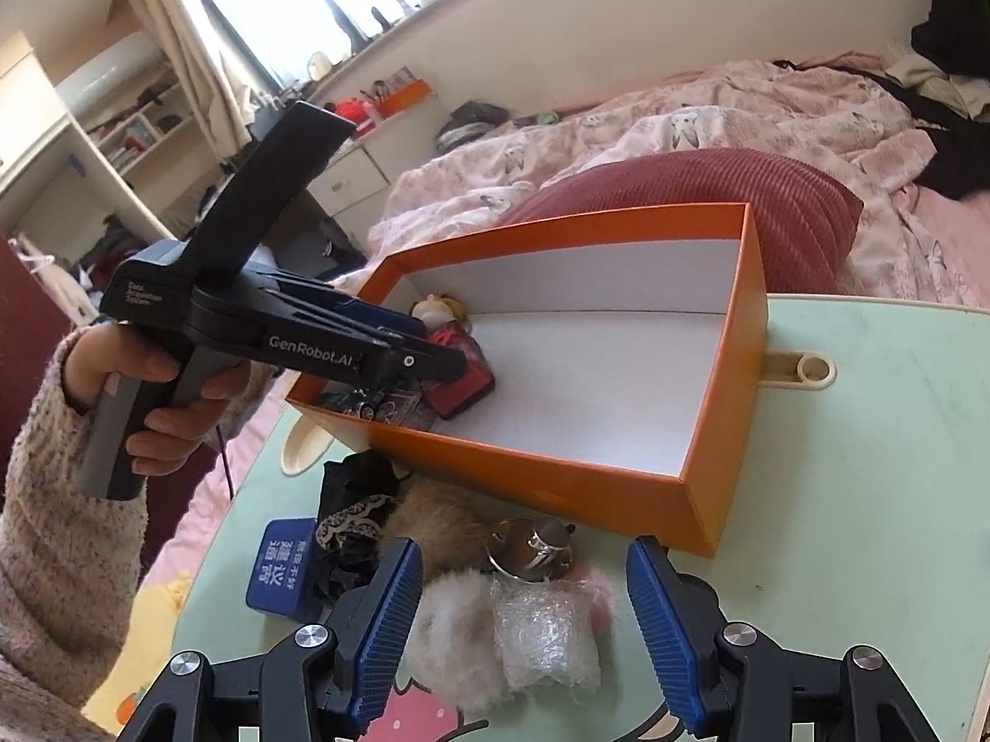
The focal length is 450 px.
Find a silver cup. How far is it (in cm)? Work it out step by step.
Pixel: (532, 548)
Edge pixels: (488, 550), (572, 550)
Apparent size = 572 − 488 = 84 px
Physical size ≈ 3.4 cm
Distance = focal length × physical size ÷ apparent size = 450 × 3.4 ÷ 84 = 18.2 cm
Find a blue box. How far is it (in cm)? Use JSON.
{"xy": [277, 566], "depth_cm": 24.3}
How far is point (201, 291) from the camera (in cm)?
12.5
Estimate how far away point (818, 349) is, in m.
0.183
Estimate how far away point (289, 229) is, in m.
1.649
